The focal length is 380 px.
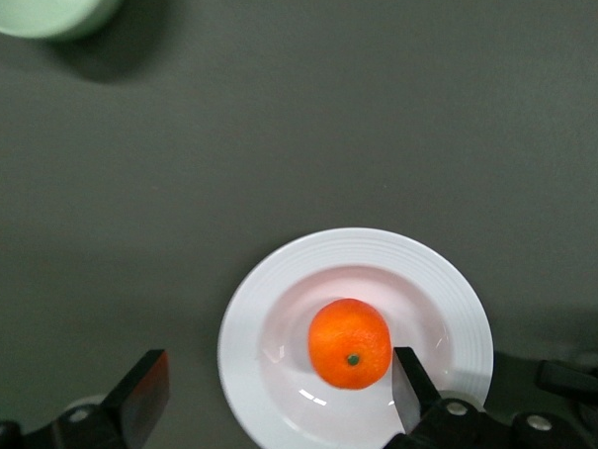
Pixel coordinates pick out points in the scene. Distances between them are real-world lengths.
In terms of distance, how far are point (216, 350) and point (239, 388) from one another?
0.144 ft

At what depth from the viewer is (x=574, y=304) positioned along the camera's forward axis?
31.3cm

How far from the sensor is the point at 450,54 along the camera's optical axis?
0.296m

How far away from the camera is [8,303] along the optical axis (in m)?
0.356

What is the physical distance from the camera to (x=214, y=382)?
0.353m

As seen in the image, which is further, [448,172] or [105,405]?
[448,172]

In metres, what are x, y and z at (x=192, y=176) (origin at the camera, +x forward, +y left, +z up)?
(0.326, 0.090, 0.041)

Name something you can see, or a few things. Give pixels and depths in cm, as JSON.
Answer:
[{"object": "orange", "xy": [350, 343], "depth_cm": 27.1}]

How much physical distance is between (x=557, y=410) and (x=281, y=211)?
0.295 metres

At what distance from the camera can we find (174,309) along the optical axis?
0.345 metres

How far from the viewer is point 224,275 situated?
0.337 meters

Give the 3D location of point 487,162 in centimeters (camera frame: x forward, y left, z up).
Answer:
(30.4, -15.2, 5.0)

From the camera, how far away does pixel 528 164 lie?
302 mm

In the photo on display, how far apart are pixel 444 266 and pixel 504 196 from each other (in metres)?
0.080

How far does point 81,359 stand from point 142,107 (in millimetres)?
238

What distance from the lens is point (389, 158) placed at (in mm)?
311

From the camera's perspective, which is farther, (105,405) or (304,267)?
(304,267)

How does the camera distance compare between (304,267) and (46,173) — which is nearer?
(304,267)
